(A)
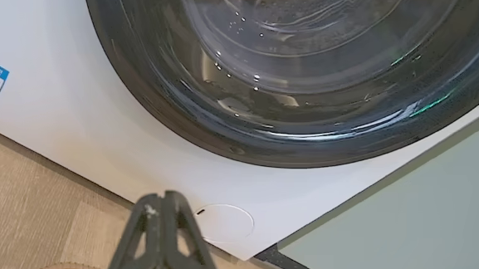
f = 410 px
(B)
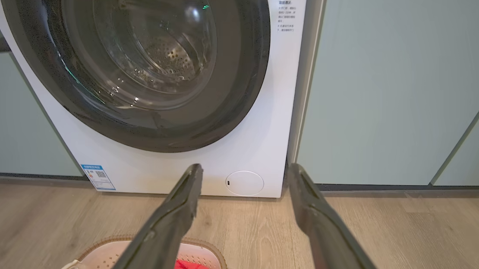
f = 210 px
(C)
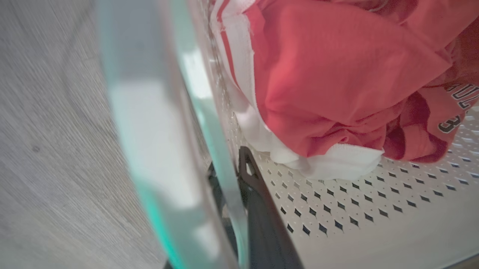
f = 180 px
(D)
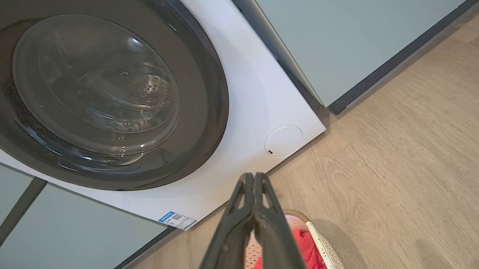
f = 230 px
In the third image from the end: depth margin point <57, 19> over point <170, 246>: 317 millimeters
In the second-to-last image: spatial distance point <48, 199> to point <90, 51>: 263 millimeters
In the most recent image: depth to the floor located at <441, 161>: 425 millimeters
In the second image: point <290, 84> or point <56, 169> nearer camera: point <290, 84>
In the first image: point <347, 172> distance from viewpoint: 640 millimeters
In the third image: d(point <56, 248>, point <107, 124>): 312 millimeters
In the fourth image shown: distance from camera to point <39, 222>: 666 millimeters
